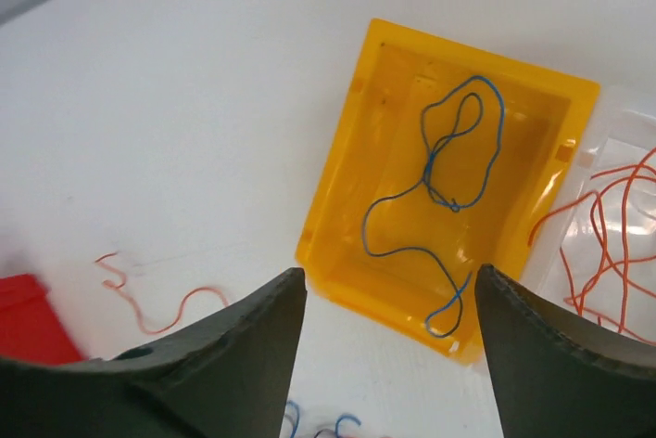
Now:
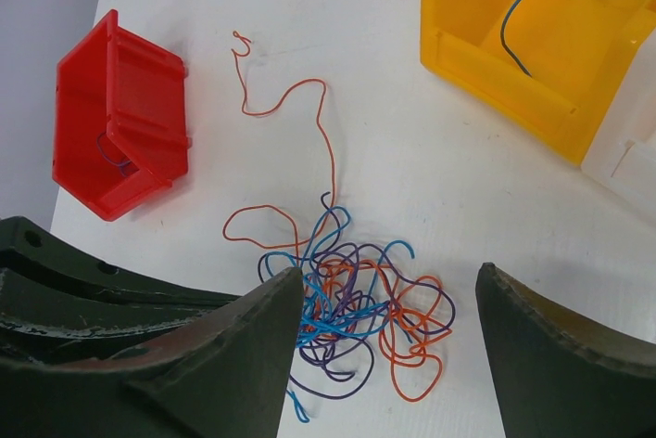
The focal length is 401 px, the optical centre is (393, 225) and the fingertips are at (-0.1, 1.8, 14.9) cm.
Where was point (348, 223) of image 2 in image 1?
[300, 414]
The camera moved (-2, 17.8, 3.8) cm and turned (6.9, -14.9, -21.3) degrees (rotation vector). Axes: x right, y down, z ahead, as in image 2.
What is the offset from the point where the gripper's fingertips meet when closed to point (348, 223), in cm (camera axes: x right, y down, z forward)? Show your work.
Match in image 1: (300, 414)
Lens distortion: small
Corrected for the turn = (300, 414) rotated by (-6.9, 14.9, 21.3) degrees = (330, 435)
Parallax in y = 435 - 223 = 212 px
Pixels from centre = 435 - 225 = 210 px
Depth = (focal length * move down - pixels from centre * move ahead) / parallax = (401 * 17.8 - 210 * 3.8) / 212 = (7137.8 - 798) / 212 = 6339.8 / 212 = 29.9 cm
Right of the camera = (x - centre x) * depth / focal length = (348 - 393) * 29.9 / 401 = -3.4 cm
Down from the camera = (y - centre y) * depth / focal length = (223 - 225) * 29.9 / 401 = -0.1 cm
From the fingertips = (right, down, depth) - fingertips = (-3.4, -0.1, 29.9) - (-0.1, 1.8, 14.9) = (-3.3, -1.9, 15.0) cm
Between the fingers? no
